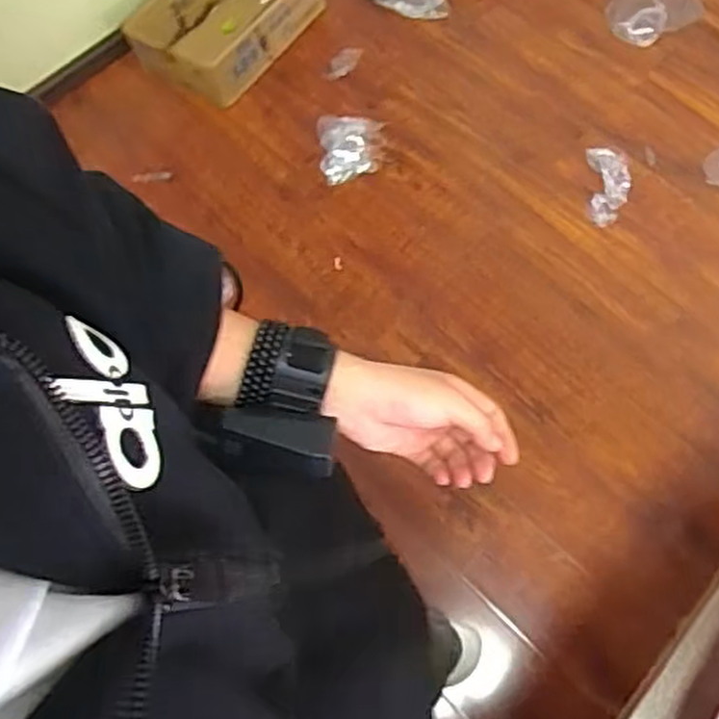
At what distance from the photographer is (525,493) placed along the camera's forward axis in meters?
1.328

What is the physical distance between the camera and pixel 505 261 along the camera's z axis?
1.487m

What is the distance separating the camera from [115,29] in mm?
1643

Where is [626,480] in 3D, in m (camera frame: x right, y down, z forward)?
(0.476, 0.215, 1.329)

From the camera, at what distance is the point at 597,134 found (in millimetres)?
1544

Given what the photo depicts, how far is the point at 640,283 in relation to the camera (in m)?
1.436

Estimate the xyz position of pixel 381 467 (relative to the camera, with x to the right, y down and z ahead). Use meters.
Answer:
(0.041, 0.182, 1.322)

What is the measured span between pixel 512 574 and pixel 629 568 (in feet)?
0.638

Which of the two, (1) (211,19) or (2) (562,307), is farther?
(1) (211,19)

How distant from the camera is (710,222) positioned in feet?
4.807

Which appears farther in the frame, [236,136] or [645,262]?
[236,136]

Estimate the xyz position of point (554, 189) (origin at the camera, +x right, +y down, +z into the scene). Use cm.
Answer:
(40.7, -35.4, 150.3)

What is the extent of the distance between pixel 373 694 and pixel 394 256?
1.066 m

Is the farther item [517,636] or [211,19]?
[211,19]

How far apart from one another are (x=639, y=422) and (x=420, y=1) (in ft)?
3.586

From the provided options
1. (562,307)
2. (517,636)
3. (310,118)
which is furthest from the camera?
(310,118)

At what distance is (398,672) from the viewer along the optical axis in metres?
0.566

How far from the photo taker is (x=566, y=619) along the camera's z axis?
4.119 ft

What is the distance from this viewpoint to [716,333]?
1.383 meters

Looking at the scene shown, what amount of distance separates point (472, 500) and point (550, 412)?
22.4 cm

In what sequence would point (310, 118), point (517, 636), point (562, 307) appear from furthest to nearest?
point (310, 118)
point (562, 307)
point (517, 636)

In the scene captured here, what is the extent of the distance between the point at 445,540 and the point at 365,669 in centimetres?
77.5

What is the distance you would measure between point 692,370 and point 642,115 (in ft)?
1.931
